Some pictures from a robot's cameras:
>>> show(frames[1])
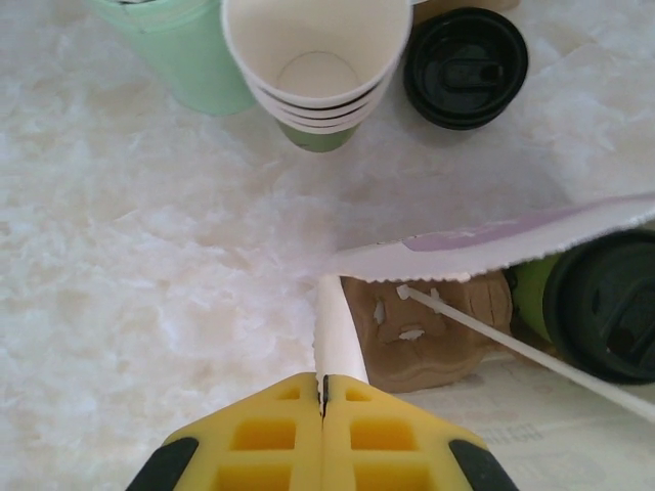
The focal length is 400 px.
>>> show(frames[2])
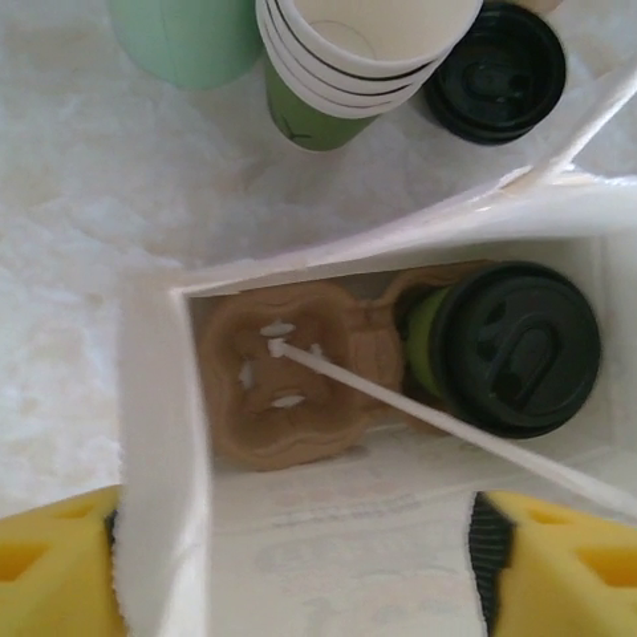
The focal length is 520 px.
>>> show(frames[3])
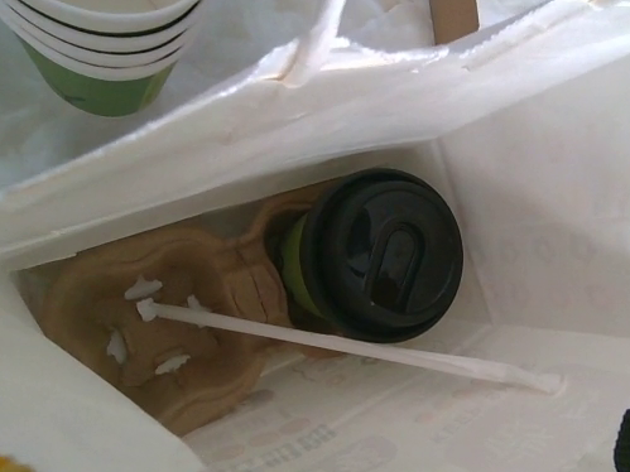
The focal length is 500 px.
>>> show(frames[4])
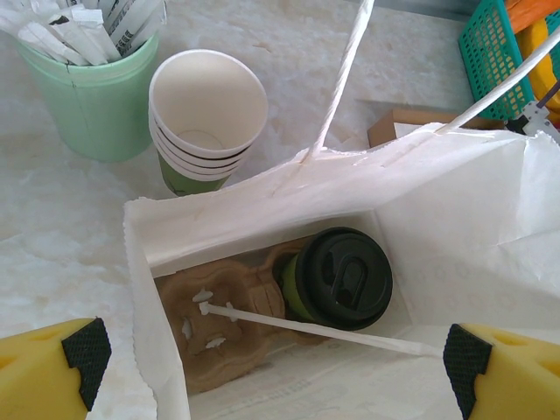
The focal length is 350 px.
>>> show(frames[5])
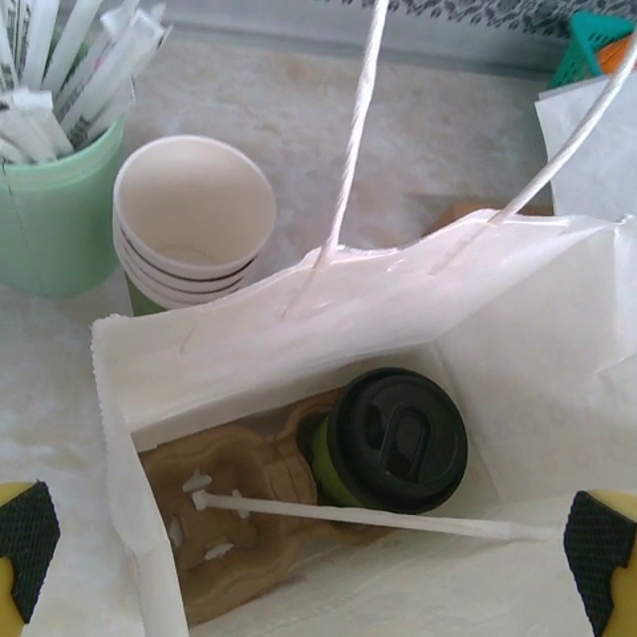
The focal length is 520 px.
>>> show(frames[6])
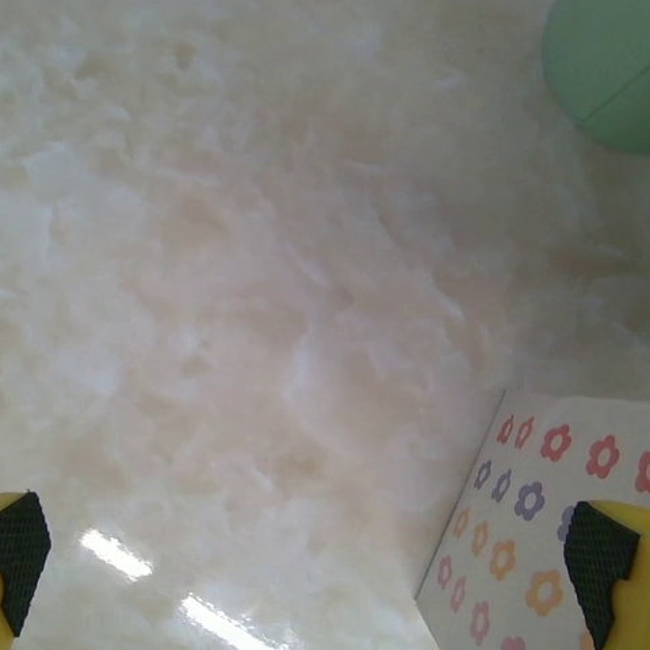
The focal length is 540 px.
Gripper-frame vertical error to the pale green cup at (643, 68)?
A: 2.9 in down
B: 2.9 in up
B
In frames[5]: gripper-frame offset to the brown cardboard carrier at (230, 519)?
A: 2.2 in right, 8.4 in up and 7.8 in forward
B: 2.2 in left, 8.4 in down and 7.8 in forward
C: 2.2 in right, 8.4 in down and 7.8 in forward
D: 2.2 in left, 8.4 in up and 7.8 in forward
B
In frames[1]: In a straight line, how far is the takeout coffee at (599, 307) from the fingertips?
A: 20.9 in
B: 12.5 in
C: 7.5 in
C
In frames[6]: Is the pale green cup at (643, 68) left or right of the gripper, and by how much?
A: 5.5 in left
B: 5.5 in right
B
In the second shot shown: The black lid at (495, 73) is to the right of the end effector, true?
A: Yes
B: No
A
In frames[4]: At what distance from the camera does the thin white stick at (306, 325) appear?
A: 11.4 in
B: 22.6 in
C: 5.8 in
A
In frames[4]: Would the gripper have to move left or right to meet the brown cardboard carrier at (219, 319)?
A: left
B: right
A
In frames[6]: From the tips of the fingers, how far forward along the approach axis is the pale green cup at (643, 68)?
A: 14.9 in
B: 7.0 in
B
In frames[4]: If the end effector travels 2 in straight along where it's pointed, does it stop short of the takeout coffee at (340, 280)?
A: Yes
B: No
A
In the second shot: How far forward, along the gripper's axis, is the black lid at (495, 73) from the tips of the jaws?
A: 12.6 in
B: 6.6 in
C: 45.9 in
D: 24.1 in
A
